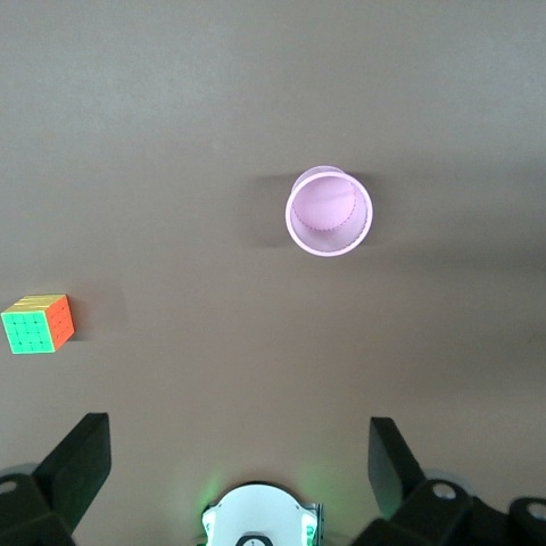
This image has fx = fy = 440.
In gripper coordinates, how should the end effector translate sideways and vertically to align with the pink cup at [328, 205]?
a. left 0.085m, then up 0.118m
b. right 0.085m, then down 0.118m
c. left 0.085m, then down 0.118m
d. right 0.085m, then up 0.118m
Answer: d.
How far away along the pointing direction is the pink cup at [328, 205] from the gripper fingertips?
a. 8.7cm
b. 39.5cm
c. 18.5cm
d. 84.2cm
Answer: b.
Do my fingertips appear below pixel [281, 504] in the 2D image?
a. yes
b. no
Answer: b.
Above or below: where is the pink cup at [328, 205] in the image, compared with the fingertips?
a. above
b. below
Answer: a.
